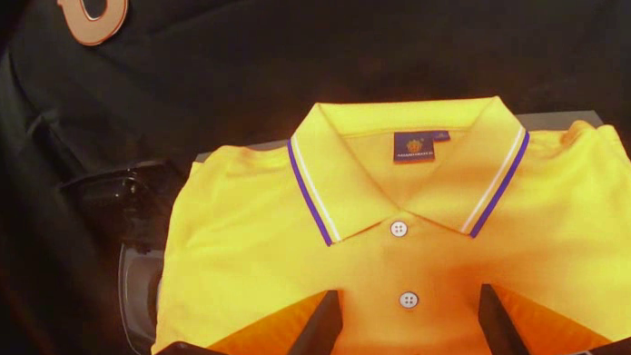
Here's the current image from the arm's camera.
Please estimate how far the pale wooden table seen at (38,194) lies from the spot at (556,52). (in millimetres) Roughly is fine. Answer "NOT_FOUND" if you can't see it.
NOT_FOUND
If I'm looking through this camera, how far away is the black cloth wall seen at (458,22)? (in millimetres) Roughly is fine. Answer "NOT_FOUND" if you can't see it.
414
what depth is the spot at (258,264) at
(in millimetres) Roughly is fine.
179
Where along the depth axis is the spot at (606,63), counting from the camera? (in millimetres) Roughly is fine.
385
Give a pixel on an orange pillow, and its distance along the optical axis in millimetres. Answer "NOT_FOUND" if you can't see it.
NOT_FOUND
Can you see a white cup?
No
